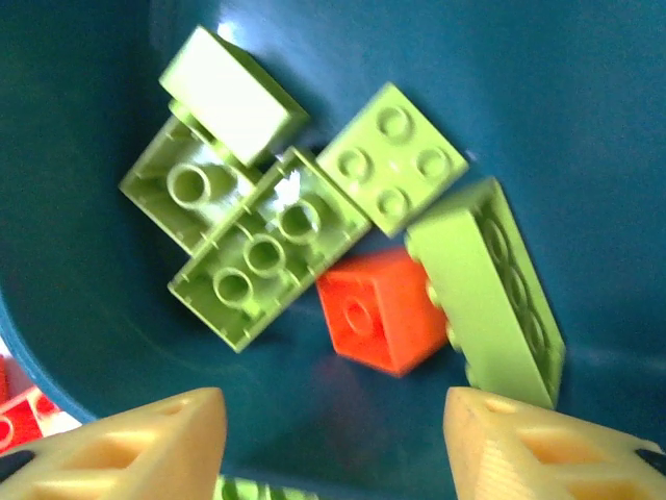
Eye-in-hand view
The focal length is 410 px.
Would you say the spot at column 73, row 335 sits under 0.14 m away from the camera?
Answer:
yes
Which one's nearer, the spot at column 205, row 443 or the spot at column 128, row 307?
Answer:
spot at column 205, row 443
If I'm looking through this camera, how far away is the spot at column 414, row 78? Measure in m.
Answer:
0.128
